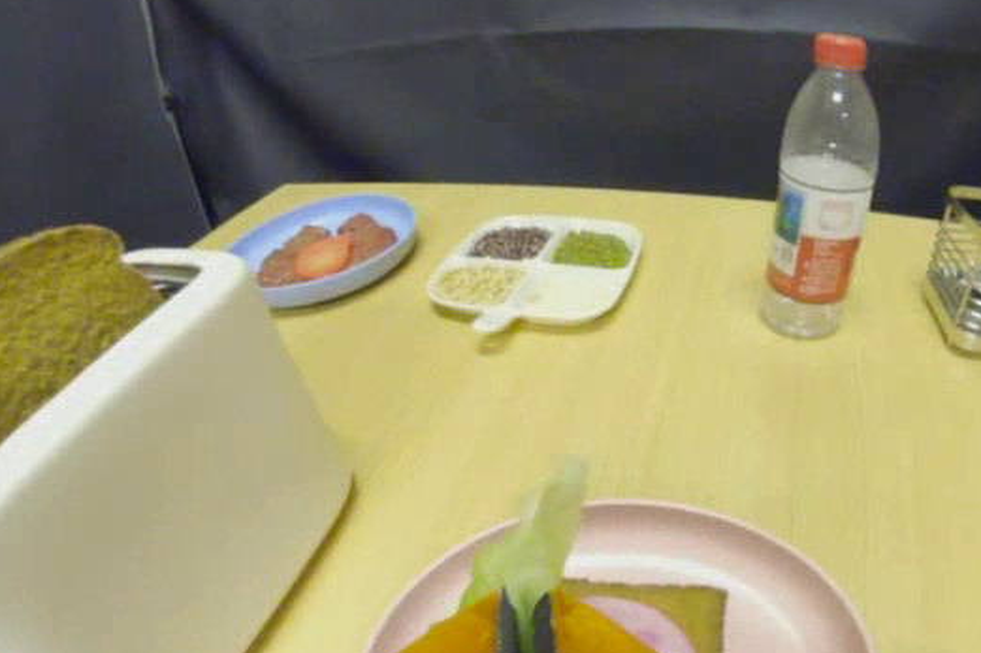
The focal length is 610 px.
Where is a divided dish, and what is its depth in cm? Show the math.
Position in the image: (539, 268)
Edges: (429, 282), (639, 262)
Span in the image = √((639 - 429)² + (282 - 262)²) = 211 px
Real span ≈ 17.3 cm
Depth = focal length · real span / span in the image = 610 · 17.3 / 211 = 50.0 cm
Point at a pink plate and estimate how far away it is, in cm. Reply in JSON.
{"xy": [788, 621], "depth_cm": 21.7}
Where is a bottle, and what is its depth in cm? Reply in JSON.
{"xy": [821, 187], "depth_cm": 33.6}
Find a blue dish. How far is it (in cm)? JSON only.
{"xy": [324, 245], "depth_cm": 53.4}
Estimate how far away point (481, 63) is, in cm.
71.2
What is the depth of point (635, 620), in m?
0.217
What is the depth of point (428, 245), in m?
0.570
